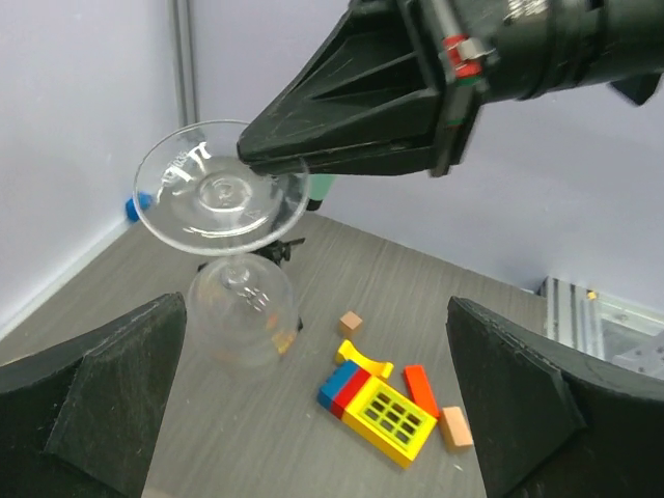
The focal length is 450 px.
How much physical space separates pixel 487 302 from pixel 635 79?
0.57m

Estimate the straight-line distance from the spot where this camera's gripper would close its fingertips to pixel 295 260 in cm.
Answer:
61.6

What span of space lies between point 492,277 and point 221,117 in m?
0.59

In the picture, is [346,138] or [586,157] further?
[586,157]

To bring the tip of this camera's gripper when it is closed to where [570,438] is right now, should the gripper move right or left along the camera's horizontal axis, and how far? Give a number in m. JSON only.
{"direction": "right", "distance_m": 0.047}

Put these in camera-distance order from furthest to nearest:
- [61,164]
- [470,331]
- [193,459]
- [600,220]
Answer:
[600,220], [61,164], [193,459], [470,331]

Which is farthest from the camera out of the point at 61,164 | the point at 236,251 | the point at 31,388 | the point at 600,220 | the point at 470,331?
the point at 600,220

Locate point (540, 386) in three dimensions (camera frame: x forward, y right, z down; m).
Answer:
(0.088, 0.041, 0.027)

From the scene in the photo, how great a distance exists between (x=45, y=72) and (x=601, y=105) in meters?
0.72

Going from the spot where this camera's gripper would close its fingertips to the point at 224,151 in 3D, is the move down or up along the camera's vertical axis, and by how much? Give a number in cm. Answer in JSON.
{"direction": "up", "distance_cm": 5.9}

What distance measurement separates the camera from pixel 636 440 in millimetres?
61

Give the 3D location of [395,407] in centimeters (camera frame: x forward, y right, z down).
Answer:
(56.3, 8.0, 19.9)

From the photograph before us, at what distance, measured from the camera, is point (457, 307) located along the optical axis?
142 mm

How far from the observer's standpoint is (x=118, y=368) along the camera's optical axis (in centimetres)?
10.0

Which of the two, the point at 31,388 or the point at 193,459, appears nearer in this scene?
the point at 31,388

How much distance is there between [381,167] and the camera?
20.4 cm

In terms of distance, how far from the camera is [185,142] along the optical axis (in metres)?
0.18

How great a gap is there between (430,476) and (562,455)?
522 mm

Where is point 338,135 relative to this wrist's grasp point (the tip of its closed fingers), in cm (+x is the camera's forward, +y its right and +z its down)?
(3.0, 0.9, -6.4)

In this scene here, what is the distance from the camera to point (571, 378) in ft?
0.27

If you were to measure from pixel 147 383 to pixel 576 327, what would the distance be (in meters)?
0.77

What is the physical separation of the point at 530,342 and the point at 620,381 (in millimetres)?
23

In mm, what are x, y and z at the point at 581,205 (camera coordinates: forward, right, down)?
(706, 391, -68)

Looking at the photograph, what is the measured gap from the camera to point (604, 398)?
0.225ft

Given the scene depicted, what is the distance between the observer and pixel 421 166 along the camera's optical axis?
0.21 metres

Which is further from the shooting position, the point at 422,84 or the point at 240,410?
the point at 240,410

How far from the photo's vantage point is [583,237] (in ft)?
2.42
